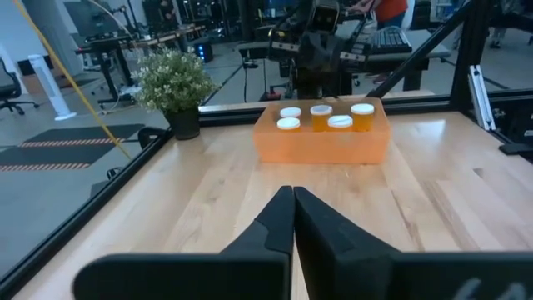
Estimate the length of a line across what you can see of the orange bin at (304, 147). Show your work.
Real span ≈ 25.1 cm
Edges: (253, 130), (390, 130)
Apparent span = 390 - 253 = 137 px
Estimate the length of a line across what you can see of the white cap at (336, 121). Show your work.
Real span ≈ 4.3 cm
Edges: (328, 121), (351, 121)
Apparent span = 351 - 328 = 23 px
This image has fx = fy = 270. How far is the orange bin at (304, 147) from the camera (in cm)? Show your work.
Distance from the camera = focal length · real span / apparent span = 270 · 25.1 / 137 = 49.5 cm
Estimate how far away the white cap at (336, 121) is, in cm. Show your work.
Distance from the camera = focal length · real span / apparent span = 270 · 4.3 / 23 = 50.5 cm
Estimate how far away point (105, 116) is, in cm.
368.2
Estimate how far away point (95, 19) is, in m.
3.497
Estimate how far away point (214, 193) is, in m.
0.468
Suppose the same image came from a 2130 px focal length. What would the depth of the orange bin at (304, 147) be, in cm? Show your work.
Distance from the camera = focal length · real span / apparent span = 2130 · 25.1 / 137 = 390.2 cm
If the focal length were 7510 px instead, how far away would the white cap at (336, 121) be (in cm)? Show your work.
Distance from the camera = focal length · real span / apparent span = 7510 · 4.3 / 23 = 1404.0 cm
